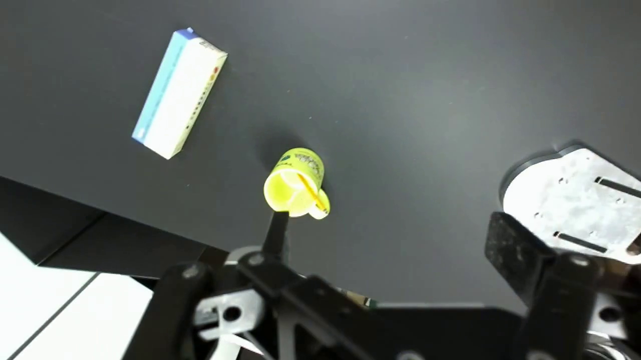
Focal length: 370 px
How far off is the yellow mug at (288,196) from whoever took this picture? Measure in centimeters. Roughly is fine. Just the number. 64
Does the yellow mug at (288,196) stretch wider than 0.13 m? Nope
